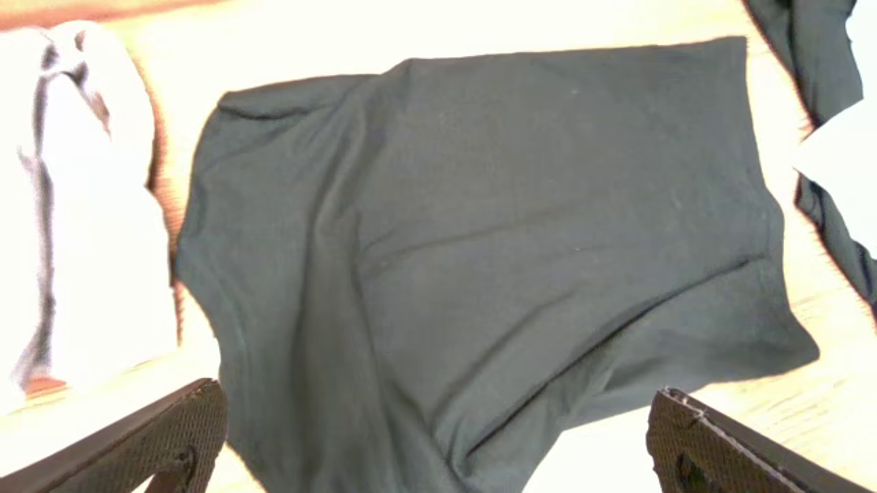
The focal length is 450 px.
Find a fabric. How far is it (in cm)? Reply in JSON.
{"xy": [89, 314], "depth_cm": 33.0}
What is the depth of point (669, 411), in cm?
8.8
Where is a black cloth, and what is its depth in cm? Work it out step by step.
Pixel: (480, 259)
Endpoints: (211, 321), (781, 218)
Apparent span = √((781 - 211)² + (321 - 218)²) = 579 px
Physical span ≈ 59.9 cm
Depth = focal length × physical span / apparent span = 450 × 59.9 / 579 = 46.6 cm
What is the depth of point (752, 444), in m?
0.07
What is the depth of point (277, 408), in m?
0.41
